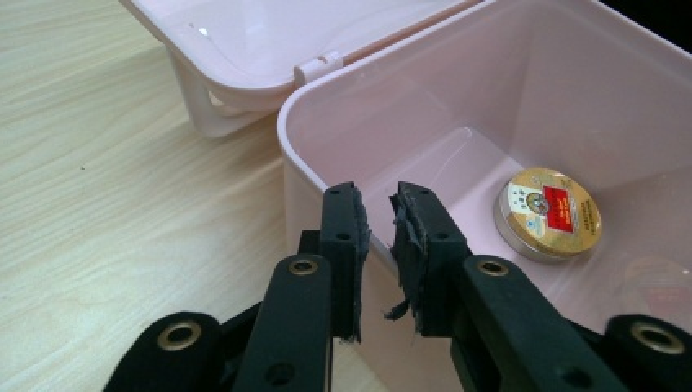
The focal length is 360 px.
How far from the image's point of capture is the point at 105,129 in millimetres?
264

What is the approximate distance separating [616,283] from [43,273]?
37.1 cm

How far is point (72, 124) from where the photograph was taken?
0.26 m

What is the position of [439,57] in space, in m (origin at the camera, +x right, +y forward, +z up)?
(0.053, 0.198, 0.077)

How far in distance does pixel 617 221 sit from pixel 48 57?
46.7 cm

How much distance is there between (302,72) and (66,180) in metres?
0.21

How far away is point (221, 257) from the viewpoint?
0.23 m

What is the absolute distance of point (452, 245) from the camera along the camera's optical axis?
0.08m

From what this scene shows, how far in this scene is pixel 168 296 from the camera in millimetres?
210

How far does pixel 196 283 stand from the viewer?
21.7 cm

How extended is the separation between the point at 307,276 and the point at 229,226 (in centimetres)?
18.6

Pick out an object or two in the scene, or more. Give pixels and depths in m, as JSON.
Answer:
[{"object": "round gold tin", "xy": [547, 214], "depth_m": 0.247}]

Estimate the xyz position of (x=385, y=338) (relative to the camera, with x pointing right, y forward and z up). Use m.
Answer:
(0.017, 0.151, -0.061)

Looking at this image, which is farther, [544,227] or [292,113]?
[544,227]

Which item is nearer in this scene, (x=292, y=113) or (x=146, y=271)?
(x=292, y=113)

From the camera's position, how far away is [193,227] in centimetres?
23.5

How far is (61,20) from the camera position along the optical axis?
12.52 inches

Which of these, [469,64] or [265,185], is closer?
[469,64]
